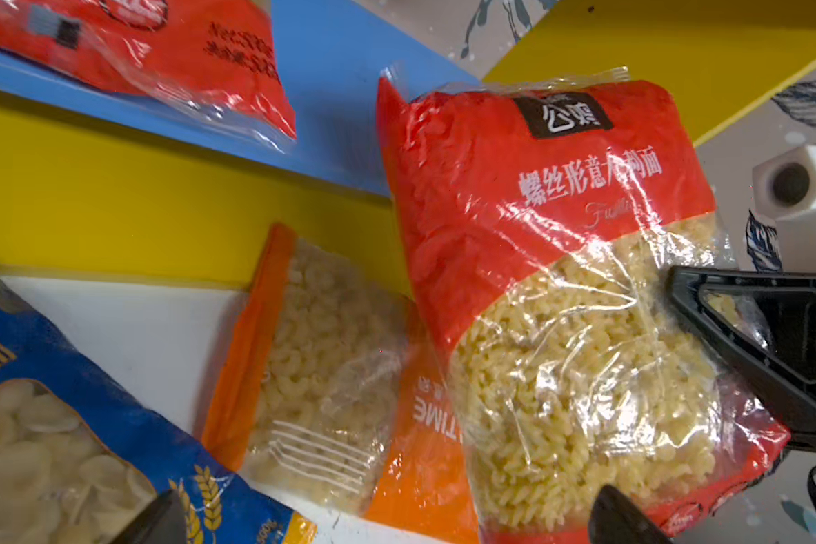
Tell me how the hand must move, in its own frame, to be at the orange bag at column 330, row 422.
Left: 3.3 cm, down: 14.8 cm, forward: 16.3 cm
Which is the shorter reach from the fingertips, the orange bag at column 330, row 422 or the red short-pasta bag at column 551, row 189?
The red short-pasta bag
